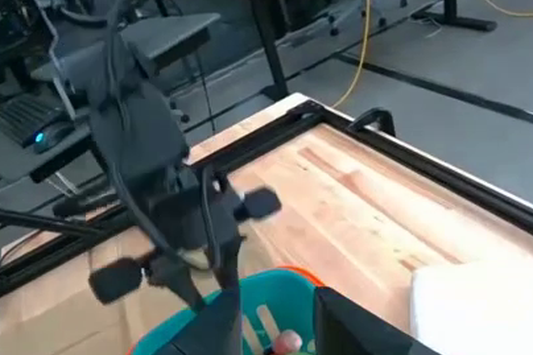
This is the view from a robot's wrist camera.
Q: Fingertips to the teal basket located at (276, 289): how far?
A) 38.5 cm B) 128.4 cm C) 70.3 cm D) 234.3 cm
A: A
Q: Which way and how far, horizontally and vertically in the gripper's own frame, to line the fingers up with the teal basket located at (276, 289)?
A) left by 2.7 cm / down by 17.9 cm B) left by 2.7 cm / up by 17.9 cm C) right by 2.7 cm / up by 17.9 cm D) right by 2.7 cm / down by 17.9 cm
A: D
